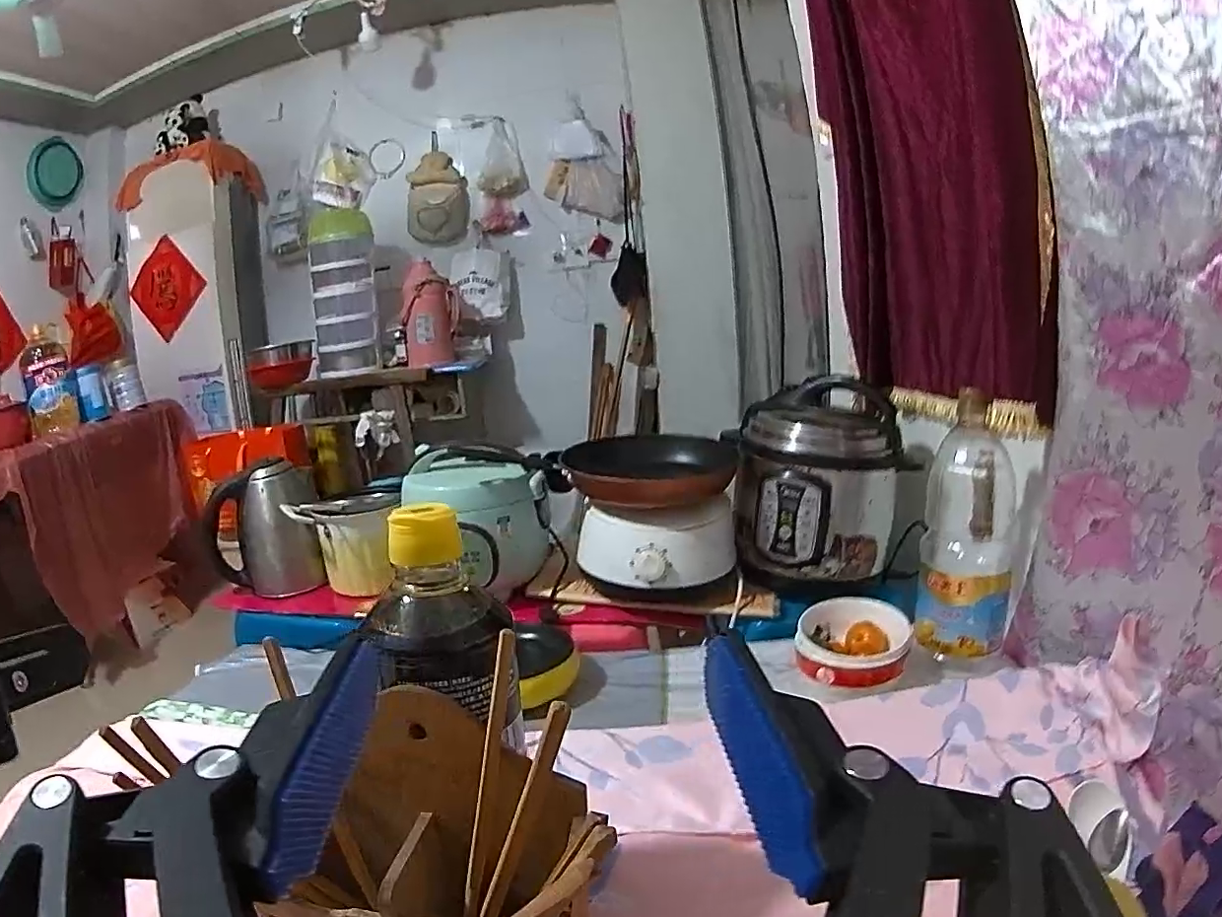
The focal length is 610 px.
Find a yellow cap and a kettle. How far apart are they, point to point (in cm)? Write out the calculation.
Yellow cap: at (423, 534), depth ≈ 26.3 cm
Kettle: at (281, 552), depth ≈ 92.8 cm
Gap in the image plane ≈ 38.5 cm
Depth gap = 92.8 - 26.3 = 66.5 cm
Total distance = sqrt(gap in the image plane^2 + depth gap^2) = sqrt(38.5^2 + 66.5^2) = 76.8 cm
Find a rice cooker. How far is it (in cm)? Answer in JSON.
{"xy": [817, 467], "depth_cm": 72.8}
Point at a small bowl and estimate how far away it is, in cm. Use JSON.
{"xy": [828, 668], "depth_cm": 49.5}
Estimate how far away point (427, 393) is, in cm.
207.5
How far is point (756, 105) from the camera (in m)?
1.80
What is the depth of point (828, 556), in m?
0.74
